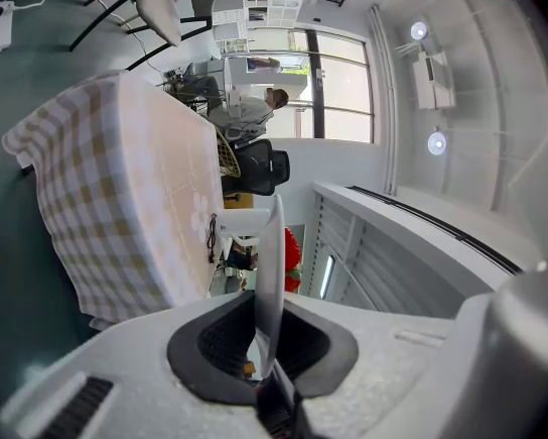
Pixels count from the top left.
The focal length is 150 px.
Question: What is the depth value of the surface at <381, 166> in metres?
Answer: 4.19 meters

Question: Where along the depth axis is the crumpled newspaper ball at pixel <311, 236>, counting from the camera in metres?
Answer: not in this picture

Question: Where in the image can you see any table?
Answer: <138, 195>

